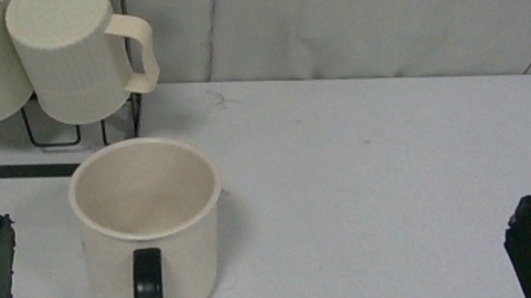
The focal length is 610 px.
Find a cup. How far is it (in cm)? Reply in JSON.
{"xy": [144, 196], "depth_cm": 44.0}
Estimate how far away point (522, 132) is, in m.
0.557
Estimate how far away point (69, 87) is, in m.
0.449
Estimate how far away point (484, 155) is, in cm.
53.0
